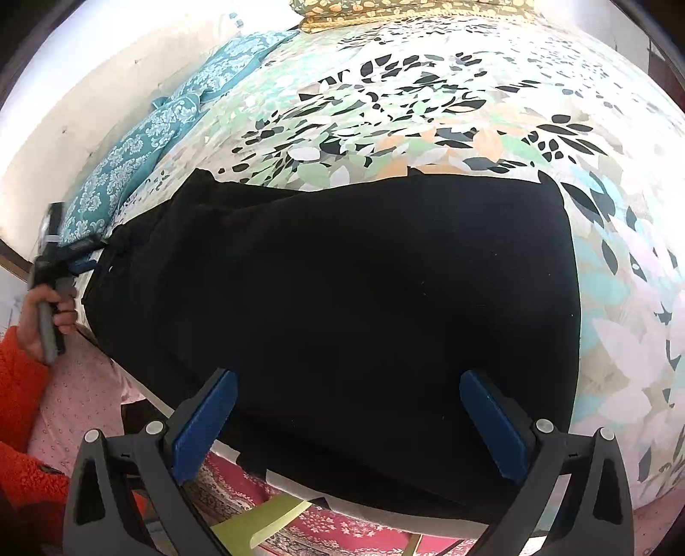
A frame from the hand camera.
Estimate depth: pixel (150,217).
I'd estimate 29.4 cm.

Estimate the camera's range to pixel (356,510).
10.8 cm, roughly.

I'm wondering how far pixel (150,217) is from pixel (435,424).
About 41.5 cm, straight-line.

